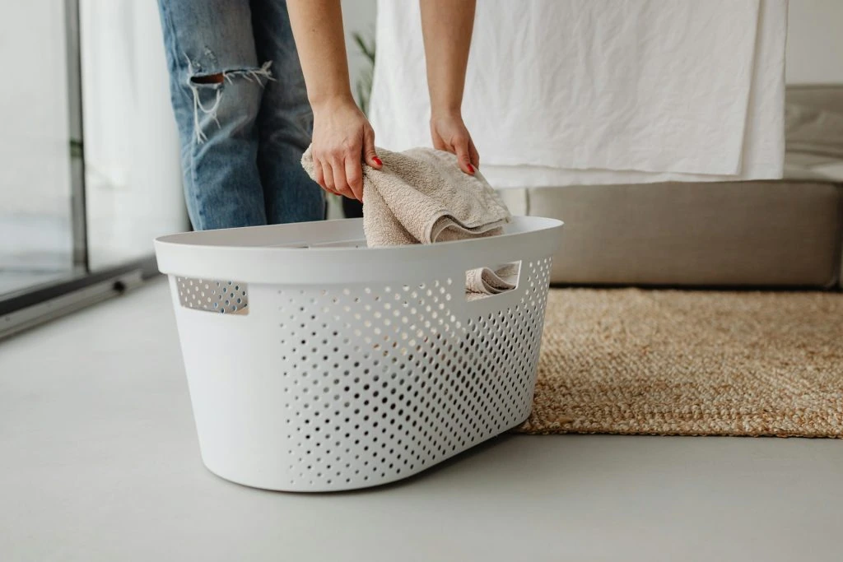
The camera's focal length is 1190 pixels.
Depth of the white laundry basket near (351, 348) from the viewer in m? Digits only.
1.46

